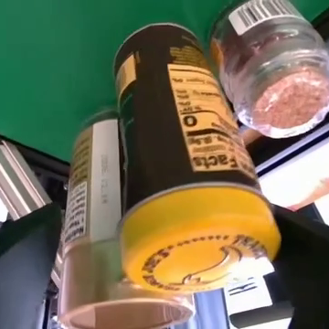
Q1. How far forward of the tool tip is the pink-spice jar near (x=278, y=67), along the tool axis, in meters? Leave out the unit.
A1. 0.017

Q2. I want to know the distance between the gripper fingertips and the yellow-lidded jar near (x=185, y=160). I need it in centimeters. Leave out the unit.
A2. 2.6

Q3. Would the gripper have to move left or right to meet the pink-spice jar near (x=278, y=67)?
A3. right

